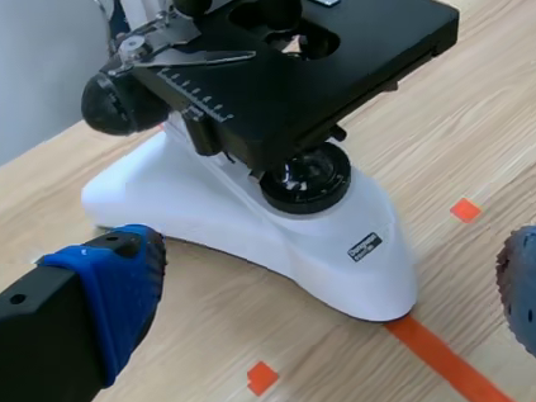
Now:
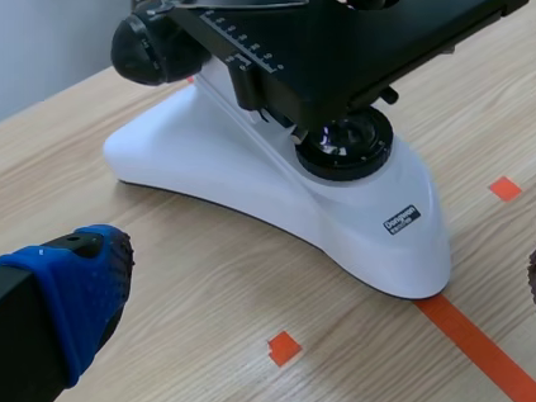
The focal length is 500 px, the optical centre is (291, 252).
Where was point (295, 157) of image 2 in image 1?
[261, 195]
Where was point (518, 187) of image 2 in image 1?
[478, 207]
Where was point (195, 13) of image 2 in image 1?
[153, 70]
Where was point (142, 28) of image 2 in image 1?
[109, 84]
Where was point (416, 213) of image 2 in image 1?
[377, 240]
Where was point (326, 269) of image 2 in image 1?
[299, 298]
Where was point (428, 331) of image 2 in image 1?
[399, 352]
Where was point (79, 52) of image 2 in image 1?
[60, 102]
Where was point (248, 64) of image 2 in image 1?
[201, 115]
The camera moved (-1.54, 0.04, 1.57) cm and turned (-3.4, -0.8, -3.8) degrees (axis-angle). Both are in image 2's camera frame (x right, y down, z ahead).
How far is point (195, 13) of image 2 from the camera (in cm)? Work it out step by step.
Match in image 1: (153, 70)
Lens distortion: small
Corrected for the turn = (153, 70) rotated by (3.4, 0.8, 3.8) degrees = (171, 28)
Disparity in x = 171 − 195 = -24 px
Pixels from centre = 171 − 291 = -120 px
Depth = (focal length × move right − pixels from centre × move ahead) / disparity = (500 × (-1.54) − (-120) × 1.57) / (-24) = (-770 − (-188.4)) / (-24) = -581.6 / (-24) = 24.2 cm
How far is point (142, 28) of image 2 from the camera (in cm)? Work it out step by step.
Match in image 1: (109, 84)
Lens distortion: small
Corrected for the turn = (109, 84) rotated by (3.4, 0.8, 3.8) degrees = (126, 39)
Disparity in x = 126 − 142 = -16 px
Pixels from centre = 126 − 291 = -165 px
Depth = (focal length × move right − pixels from centre × move ahead) / disparity = (500 × (-1.54) − (-165) × 1.57) / (-16) = (-770 − (-259.05)) / (-16) = -510.95 / (-16) = 31.9 cm
